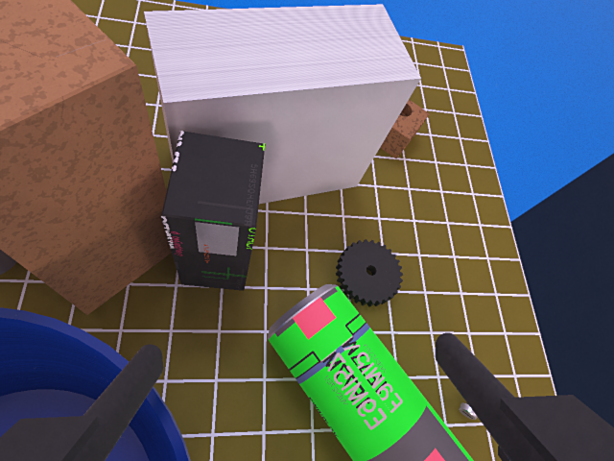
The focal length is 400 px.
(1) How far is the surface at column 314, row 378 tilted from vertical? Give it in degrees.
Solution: 34
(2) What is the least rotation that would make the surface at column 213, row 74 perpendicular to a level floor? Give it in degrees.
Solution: 90
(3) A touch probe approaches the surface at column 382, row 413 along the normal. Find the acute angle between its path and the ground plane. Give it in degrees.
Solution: 77
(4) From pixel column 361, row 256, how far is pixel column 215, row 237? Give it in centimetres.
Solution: 12.8
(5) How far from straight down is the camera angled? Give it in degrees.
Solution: 27
